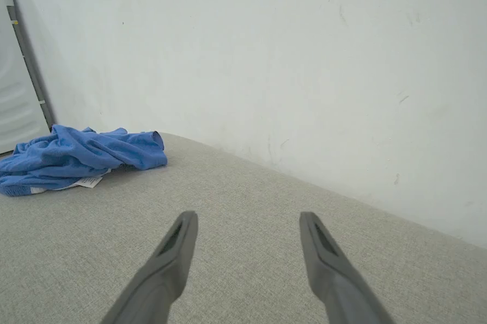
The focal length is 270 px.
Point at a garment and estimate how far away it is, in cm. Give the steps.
Pixel: (74, 156)
Edges: (72, 127), (79, 185)
Size in the image = √((79 − 72)² + (185 − 127)²) = 58 px
Physical size ≈ 7.7 cm
Depth = focal length × physical size ÷ size in the image = 270 × 7.7 ÷ 58 = 35.8 cm
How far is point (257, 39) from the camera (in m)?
0.508
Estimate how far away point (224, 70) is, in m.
0.593
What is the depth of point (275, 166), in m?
0.607
